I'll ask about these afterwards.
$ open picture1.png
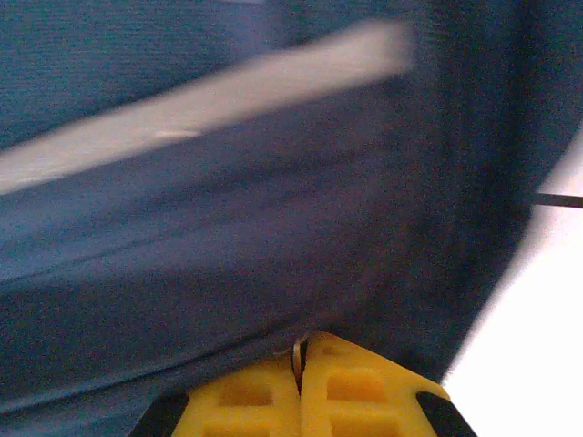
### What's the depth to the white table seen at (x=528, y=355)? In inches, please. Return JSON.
{"answer_in": 5.3}

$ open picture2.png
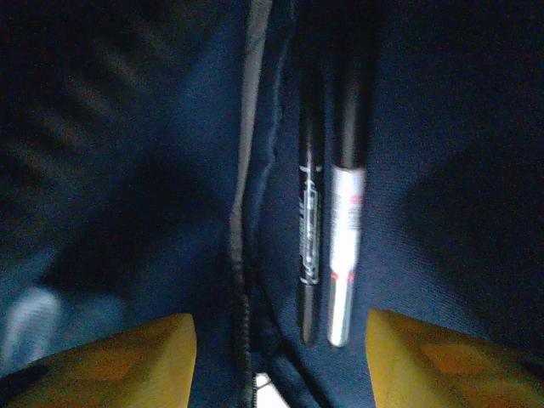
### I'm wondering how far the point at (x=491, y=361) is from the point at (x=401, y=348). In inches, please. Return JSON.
{"answer_in": 0.6}

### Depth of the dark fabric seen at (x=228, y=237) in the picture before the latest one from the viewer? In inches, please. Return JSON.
{"answer_in": 2.9}

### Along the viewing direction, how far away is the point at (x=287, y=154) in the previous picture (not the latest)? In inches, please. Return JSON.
{"answer_in": 3.0}

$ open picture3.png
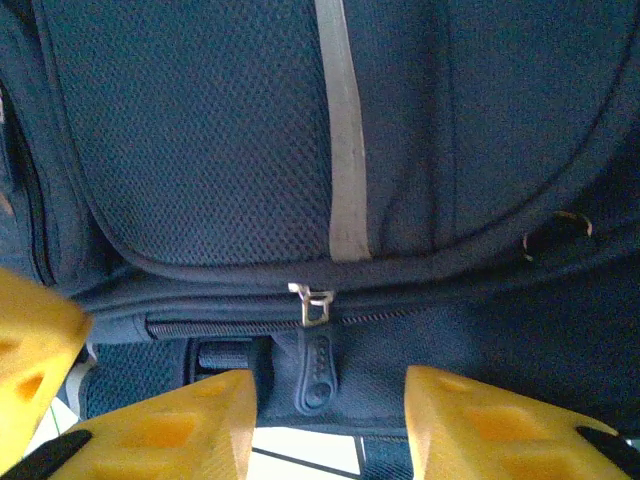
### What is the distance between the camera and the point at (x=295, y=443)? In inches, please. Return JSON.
{"answer_in": 7.7}

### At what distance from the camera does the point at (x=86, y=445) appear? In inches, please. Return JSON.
{"answer_in": 2.4}

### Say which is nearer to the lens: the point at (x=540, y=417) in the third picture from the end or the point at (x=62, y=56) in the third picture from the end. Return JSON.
{"answer": "point at (x=62, y=56) in the third picture from the end"}

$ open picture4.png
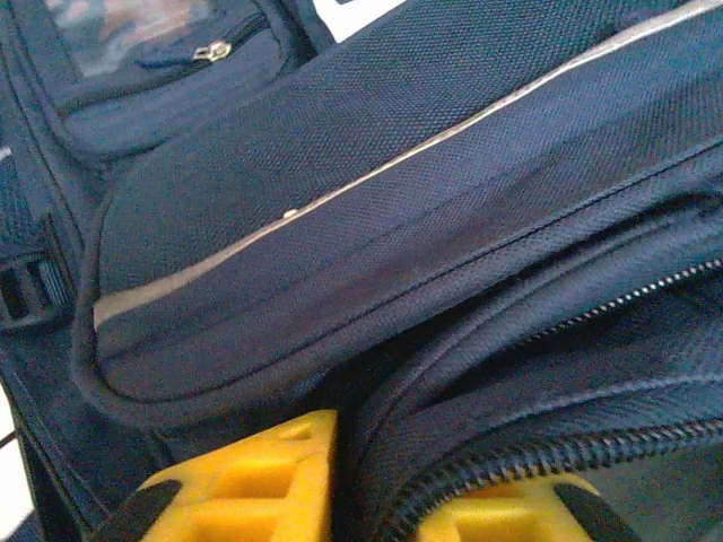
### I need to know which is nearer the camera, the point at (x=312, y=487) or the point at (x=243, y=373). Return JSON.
{"answer": "point at (x=312, y=487)"}

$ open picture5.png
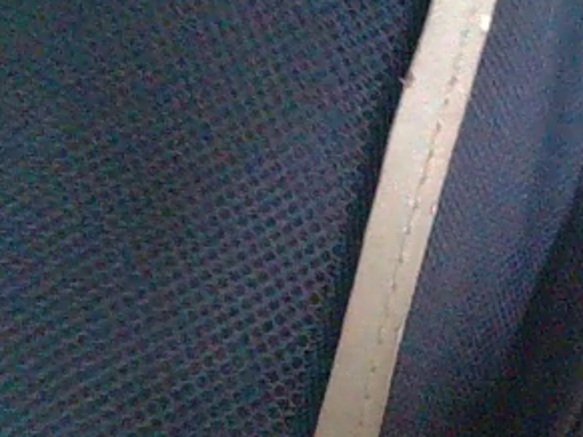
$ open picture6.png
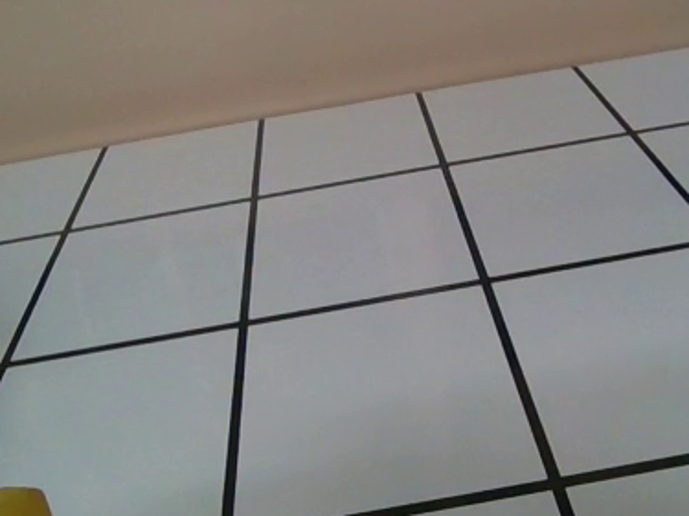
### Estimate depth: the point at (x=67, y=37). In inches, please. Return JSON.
{"answer_in": 18.4}

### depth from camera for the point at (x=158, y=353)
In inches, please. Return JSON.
{"answer_in": 11.6}

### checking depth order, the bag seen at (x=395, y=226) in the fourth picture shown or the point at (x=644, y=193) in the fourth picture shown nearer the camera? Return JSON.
{"answer": "point at (x=644, y=193) in the fourth picture shown"}

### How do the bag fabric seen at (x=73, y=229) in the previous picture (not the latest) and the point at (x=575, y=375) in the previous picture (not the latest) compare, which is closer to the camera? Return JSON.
{"answer": "point at (x=575, y=375) in the previous picture (not the latest)"}

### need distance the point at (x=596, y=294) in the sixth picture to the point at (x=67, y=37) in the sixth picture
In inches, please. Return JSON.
{"answer_in": 14.4}

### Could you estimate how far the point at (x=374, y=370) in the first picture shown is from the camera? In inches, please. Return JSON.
{"answer_in": 2.8}

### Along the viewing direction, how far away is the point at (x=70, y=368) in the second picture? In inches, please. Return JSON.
{"answer_in": 2.5}

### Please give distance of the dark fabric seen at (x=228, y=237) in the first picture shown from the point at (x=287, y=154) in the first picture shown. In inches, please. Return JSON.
{"answer_in": 0.8}

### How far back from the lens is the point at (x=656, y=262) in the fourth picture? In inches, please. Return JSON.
{"answer_in": 3.0}

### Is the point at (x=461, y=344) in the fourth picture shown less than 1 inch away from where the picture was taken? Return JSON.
{"answer": false}

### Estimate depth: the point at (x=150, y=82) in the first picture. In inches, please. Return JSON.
{"answer_in": 2.9}

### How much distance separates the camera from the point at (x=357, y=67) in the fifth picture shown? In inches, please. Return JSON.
{"answer_in": 4.4}

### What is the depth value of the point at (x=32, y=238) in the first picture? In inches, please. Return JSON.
{"answer_in": 2.8}

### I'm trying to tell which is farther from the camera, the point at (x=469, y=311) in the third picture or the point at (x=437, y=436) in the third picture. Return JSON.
{"answer": "point at (x=469, y=311) in the third picture"}

